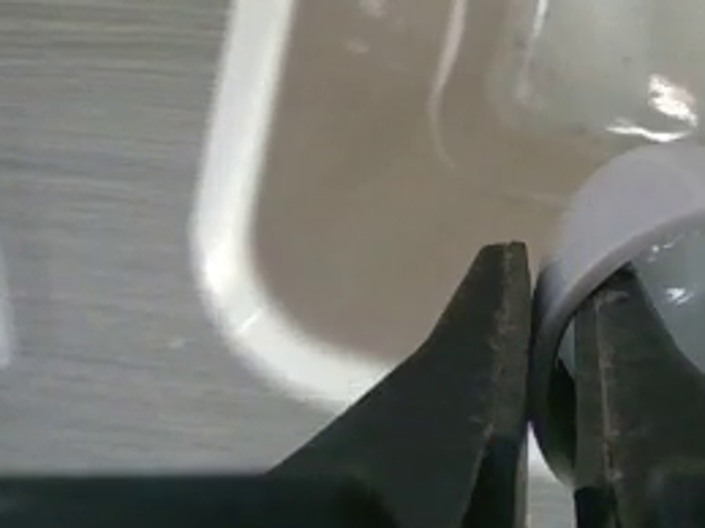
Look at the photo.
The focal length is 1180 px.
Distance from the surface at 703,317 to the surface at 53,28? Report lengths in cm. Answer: 28.3
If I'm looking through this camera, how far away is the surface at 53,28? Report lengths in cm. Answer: 38.7
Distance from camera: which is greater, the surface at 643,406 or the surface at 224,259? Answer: surface at 224,259
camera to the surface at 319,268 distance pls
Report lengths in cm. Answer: 24.0
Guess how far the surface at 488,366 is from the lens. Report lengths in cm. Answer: 10.2
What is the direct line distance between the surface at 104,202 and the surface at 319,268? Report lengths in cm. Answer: 17.7
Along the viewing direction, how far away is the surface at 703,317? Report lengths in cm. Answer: 15.4
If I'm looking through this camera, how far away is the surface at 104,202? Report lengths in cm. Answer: 40.0
